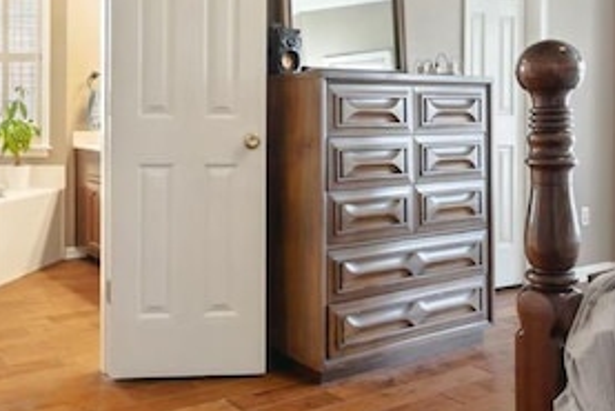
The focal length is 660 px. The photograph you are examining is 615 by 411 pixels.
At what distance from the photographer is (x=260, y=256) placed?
2696 millimetres

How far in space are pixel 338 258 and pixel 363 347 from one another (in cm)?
38

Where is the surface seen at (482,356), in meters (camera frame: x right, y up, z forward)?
(0.75, -0.64, 3.07)

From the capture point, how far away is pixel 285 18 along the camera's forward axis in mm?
2889

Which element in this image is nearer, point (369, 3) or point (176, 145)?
point (176, 145)

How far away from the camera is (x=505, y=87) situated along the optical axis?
414 centimetres

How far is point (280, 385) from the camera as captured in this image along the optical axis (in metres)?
2.65

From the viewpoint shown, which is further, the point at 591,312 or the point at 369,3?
the point at 369,3

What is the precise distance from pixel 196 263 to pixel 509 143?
92.8 inches

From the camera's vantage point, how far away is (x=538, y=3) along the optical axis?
4188 millimetres

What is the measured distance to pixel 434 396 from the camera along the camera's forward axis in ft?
8.54

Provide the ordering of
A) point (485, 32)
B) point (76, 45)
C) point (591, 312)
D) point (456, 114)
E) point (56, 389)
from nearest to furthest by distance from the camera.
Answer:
point (591, 312), point (56, 389), point (456, 114), point (485, 32), point (76, 45)

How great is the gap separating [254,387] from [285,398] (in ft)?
0.51

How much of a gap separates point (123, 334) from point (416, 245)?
1.26 m

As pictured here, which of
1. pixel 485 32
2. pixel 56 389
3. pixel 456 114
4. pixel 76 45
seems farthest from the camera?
pixel 76 45

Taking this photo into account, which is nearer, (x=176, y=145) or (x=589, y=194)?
(x=176, y=145)

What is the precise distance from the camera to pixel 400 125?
9.06 ft

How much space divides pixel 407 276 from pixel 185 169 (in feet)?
3.40

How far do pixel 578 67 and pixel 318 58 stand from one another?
1709 mm

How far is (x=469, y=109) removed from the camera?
120 inches

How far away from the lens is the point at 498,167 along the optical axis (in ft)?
13.5

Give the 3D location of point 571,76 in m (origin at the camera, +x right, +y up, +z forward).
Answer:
(0.57, 0.29, 1.49)

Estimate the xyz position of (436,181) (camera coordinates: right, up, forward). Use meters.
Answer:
(0.55, 0.12, 2.93)
